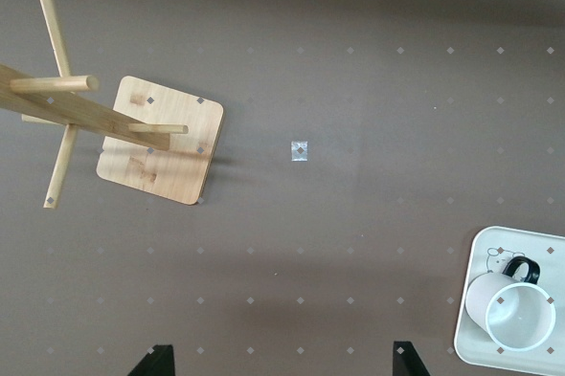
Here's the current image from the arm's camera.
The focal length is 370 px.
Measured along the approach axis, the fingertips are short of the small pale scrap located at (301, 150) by 41.4cm.
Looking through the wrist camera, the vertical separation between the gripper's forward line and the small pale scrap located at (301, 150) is 12.0cm up.
